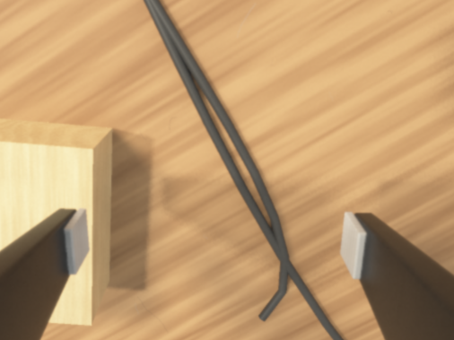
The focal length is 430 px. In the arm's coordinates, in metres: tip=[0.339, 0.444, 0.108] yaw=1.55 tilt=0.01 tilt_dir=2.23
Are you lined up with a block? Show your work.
Block: pixel (28, 188)
Spot straight below the gripper: (215, 179)
Offset right in the picture ≈ -0.066 m
Offset up in the picture ≈ 0.008 m (measured in the arm's xy plane; from this camera angle, the point appears below the landing spot)
Picture right, in the arm's axes = (cos(yaw), sin(yaw)) = (cos(1.55), sin(1.55)) = (0.021, 1.000)
Picture up, in the arm's axes = (-sin(yaw), cos(yaw)) = (-1.000, 0.021)
Move = offset right * picture right + offset up * picture up = -0.066 * (0.021, 1.000) + 0.008 * (-1.000, 0.021) = (-0.009, -0.066) m
Target = tip + move = (0.339, 0.444) + (-0.009, -0.066) = (0.330, 0.378) m
Distance to move = sqrt((-0.009)^2 + (-0.066)^2) = 0.067 m
Lined up (within 0.02 m)? 0.067 >= 0.02, so no
